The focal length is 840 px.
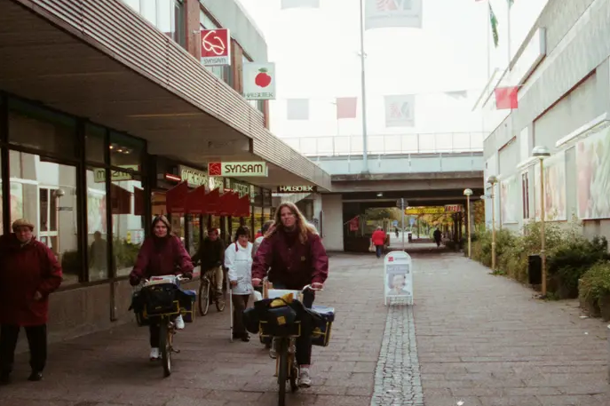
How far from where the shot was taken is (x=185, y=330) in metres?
12.7

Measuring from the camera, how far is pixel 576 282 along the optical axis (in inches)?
657

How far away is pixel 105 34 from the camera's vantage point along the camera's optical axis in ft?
27.4

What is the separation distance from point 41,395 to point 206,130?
815 centimetres

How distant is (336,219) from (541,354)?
143 ft

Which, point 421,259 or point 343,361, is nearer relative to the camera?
point 343,361

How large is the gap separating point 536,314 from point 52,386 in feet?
29.9

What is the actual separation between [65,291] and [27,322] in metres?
3.63

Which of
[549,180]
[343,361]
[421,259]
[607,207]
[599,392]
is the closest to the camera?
[599,392]

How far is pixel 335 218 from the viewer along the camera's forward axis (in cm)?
5356

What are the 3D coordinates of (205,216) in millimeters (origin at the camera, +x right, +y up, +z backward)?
(-2877, -386, -24154)

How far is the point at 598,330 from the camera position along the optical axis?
12.0 metres

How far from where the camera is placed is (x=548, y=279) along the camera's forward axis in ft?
57.6

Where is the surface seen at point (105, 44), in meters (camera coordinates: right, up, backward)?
(-2.00, 1.58, -8.33)

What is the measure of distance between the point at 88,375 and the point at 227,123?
6436 millimetres

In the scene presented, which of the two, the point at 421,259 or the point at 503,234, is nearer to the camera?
the point at 503,234

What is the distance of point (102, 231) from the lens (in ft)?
46.5

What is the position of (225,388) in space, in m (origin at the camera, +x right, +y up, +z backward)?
(-0.75, -1.76, -7.90)

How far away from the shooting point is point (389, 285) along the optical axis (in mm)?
16591

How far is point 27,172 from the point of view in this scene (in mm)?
11301

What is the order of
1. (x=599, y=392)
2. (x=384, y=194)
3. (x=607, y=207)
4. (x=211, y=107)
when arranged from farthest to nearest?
(x=384, y=194) → (x=607, y=207) → (x=211, y=107) → (x=599, y=392)

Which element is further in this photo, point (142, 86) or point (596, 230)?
point (596, 230)

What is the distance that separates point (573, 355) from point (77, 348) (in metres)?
6.05
